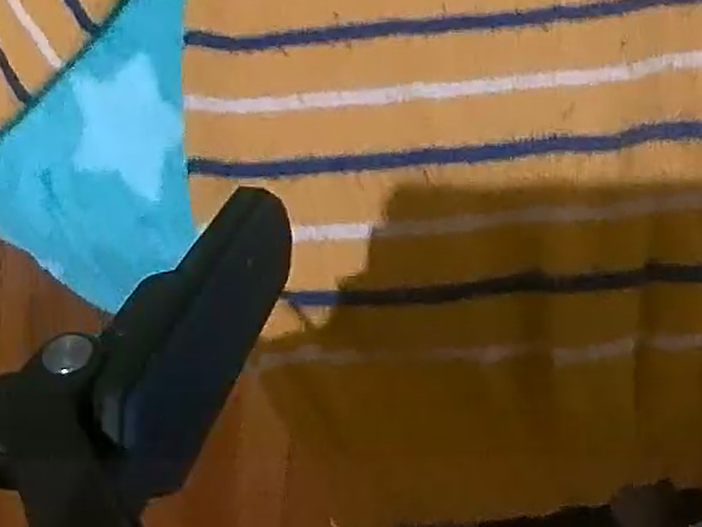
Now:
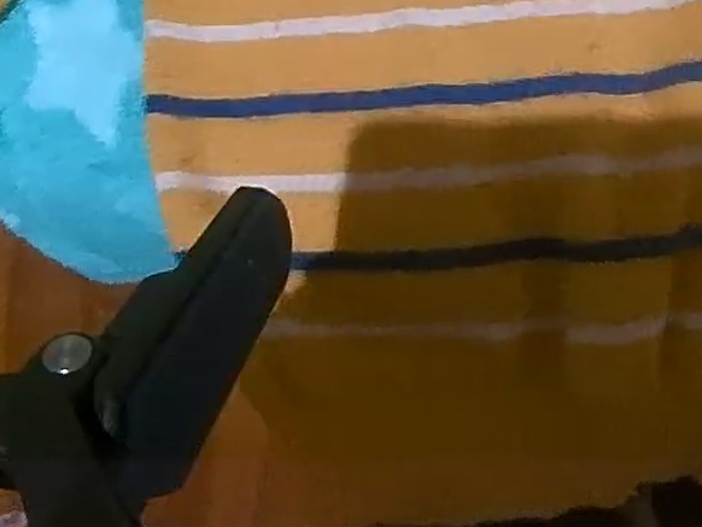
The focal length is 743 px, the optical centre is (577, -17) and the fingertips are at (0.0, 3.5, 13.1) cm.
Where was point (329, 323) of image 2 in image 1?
[348, 350]
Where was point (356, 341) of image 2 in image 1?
[372, 364]
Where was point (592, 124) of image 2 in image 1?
[567, 178]
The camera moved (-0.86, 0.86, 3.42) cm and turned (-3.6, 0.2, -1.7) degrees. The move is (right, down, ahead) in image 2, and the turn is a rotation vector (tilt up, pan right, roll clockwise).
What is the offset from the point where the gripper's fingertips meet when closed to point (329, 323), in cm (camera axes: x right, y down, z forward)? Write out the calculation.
Same point in image 1: (348, 350)
Lens distortion: too large to triangulate
Estimated depth ≈ 16.9 cm
Right of the camera ≈ -6.4 cm
Down from the camera ≈ 8.8 cm
From the fingertips = (right, down, depth) - fingertips = (-6.4, 8.8, 16.9) - (0.0, 3.5, 13.1) = (-6.4, 5.3, 3.8) cm
Between the fingers? no
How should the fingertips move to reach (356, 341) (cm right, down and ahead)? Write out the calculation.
Same point in image 1: (372, 364)
Lens distortion: too large to triangulate
Estimated depth ≈ 16.8 cm
Right of the camera ≈ -5.7 cm
Down from the camera ≈ 9.2 cm
From the fingertips = (right, down, depth) - fingertips = (-5.7, 9.2, 16.8) - (0.0, 3.5, 13.1) = (-5.7, 5.7, 3.7) cm
Between the fingers? no
